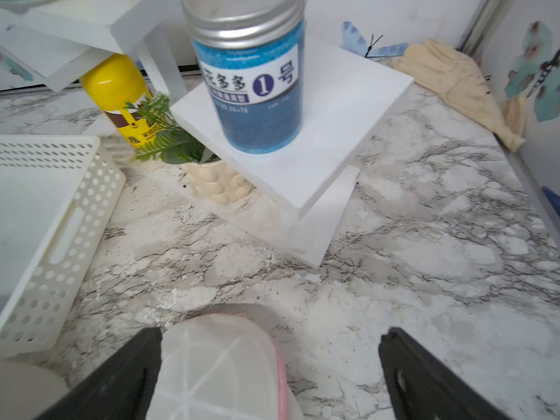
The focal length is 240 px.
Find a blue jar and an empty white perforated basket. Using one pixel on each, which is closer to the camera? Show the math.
Blue jar: at (250, 91), depth ≈ 12.8 cm
Empty white perforated basket: at (71, 226), depth ≈ 29.1 cm
Compare the depths: 12.8 < 29.1
Closer to the camera: blue jar
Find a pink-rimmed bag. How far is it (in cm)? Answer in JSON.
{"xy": [217, 373], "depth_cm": 20.7}
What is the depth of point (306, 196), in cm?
15.4
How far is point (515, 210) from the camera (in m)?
0.30
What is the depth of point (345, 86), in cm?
19.3
